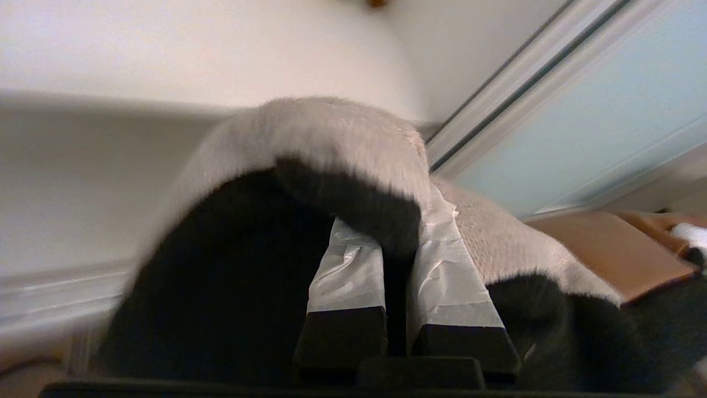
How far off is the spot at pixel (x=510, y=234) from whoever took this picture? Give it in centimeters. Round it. around 14 cm
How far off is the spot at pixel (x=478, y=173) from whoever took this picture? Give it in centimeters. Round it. around 63 cm
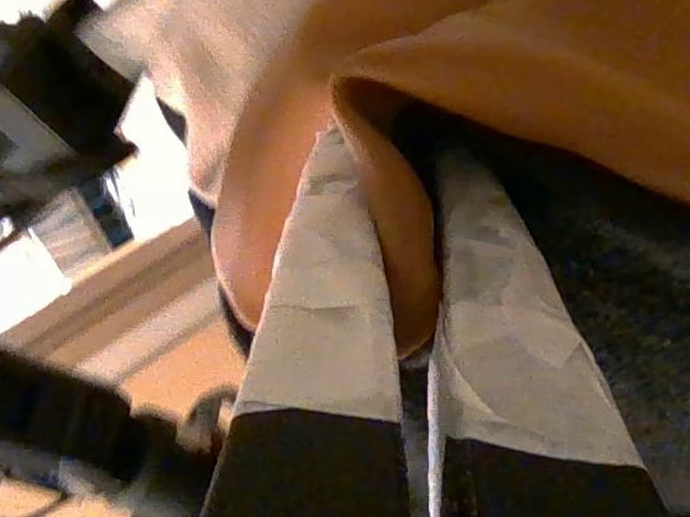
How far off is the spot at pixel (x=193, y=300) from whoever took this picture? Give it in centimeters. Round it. around 167 cm
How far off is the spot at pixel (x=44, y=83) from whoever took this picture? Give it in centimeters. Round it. around 32 cm
